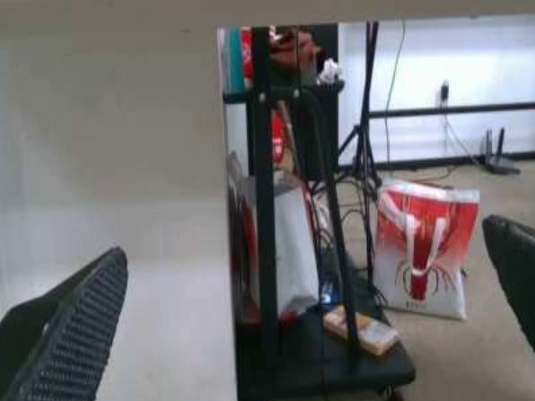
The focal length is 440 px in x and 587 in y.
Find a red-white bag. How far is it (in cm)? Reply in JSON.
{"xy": [425, 223], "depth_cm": 132.0}
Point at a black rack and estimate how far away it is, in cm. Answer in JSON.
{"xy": [293, 360], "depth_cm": 107.2}
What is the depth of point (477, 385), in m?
1.101
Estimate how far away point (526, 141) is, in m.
3.084
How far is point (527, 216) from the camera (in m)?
2.113
